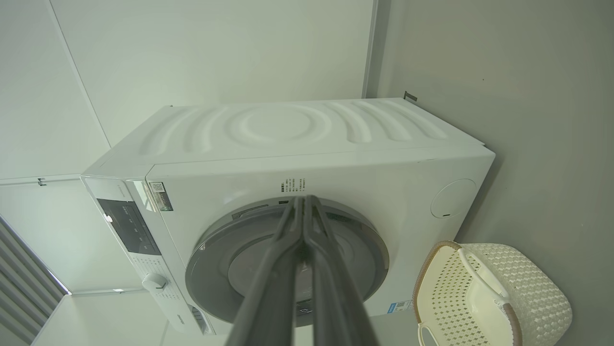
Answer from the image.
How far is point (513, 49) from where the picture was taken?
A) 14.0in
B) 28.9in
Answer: A
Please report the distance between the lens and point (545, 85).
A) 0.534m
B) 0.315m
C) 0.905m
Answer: B
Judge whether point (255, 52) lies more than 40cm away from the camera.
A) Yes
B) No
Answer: A
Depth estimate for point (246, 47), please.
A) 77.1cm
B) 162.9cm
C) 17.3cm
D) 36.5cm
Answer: A
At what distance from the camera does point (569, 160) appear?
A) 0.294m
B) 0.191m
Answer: A
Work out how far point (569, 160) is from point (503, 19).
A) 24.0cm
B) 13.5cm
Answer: A
